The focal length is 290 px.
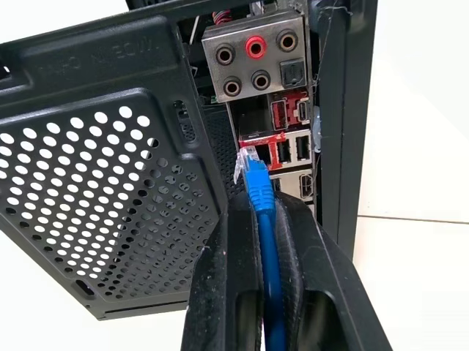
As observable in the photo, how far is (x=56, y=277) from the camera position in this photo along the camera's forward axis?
0.590ft

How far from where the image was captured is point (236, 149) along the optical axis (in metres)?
0.132

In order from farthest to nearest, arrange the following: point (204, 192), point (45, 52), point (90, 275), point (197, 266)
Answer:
point (90, 275) > point (204, 192) > point (45, 52) > point (197, 266)

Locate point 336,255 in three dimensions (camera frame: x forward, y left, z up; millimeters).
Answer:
(66, -24, -18)

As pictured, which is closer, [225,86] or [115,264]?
[225,86]

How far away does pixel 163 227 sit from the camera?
0.159 metres

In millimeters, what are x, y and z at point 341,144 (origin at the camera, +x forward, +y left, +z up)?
(130, -50, 14)

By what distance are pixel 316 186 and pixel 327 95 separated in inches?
1.94

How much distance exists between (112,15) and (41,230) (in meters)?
0.117

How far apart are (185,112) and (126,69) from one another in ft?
0.090

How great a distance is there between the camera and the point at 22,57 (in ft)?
0.329

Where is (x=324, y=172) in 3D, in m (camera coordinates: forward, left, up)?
(0.140, -0.045, 0.002)

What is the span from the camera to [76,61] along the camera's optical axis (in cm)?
10.3

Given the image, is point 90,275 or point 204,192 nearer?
point 204,192

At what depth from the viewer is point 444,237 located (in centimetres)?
21.4

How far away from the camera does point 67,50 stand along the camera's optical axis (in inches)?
3.95

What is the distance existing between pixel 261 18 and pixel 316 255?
84 mm

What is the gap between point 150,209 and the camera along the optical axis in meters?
0.151

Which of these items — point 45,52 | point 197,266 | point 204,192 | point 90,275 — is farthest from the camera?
point 90,275

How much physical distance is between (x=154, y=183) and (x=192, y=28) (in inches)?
2.81

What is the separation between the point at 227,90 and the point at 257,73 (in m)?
0.013

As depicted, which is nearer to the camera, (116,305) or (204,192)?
(204,192)

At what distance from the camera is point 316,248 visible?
0.216 ft
